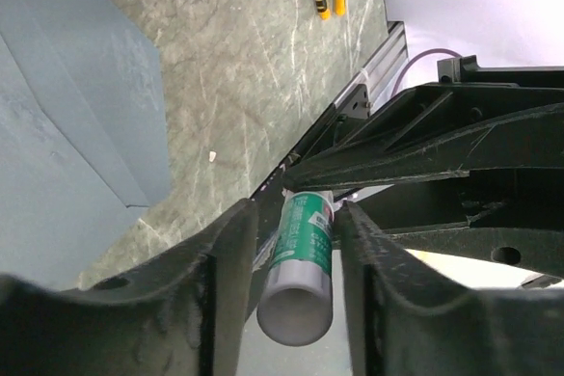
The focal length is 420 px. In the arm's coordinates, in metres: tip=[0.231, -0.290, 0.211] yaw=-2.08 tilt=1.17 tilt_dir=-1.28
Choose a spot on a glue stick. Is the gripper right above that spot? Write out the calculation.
Glue stick: at (295, 311)
Going straight down, the gripper lands at: (24, 155)
Offset right in the picture ~ -0.041 m, ignoring height (the point only appears right of the landing spot because of the viewpoint)
Offset up in the picture ~ -0.013 m
Picture right, in the arm's axes = (cos(yaw), sin(yaw)) = (cos(-2.08), sin(-2.08)) = (-0.487, -0.873)
Picture up, in the arm's axes = (-sin(yaw), cos(yaw)) = (0.873, -0.487)
Move = offset right * picture right + offset up * picture up = -0.041 * (-0.487, -0.873) + (-0.013) * (0.873, -0.487) = (0.009, 0.042) m
New position = tip + move = (0.231, -0.290) + (0.009, 0.042) = (0.240, -0.248) m
Distance to move = sqrt(0.009**2 + 0.042**2) = 0.043 m
Lined up (within 0.02 m)? 0.043 >= 0.02, so no
